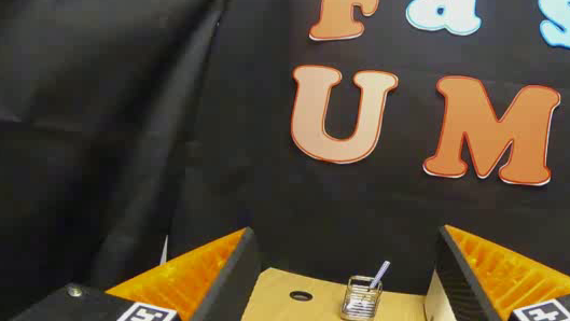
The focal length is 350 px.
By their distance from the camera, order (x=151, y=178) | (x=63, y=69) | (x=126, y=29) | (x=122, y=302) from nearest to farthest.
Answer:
(x=122, y=302) → (x=63, y=69) → (x=126, y=29) → (x=151, y=178)

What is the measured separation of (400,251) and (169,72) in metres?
0.843

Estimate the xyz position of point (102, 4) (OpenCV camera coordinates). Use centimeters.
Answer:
(-46.0, -38.6, 69.2)

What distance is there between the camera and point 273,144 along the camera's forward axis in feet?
3.193

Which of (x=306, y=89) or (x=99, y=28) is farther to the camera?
(x=306, y=89)

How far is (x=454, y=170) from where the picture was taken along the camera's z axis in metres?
0.808

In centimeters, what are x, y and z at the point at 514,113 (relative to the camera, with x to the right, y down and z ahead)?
(58.1, -11.3, 75.9)

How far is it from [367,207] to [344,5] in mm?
660

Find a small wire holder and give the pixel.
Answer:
(361, 299)

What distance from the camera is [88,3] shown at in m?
0.656

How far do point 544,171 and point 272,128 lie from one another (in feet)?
2.446

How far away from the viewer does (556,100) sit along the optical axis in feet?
2.360

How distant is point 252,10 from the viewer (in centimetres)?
103.2

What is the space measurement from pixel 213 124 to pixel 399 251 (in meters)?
0.644

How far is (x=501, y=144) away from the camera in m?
0.768

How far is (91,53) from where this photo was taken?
2.294 ft

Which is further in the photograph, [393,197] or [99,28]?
[393,197]

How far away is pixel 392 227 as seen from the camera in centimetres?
85.7
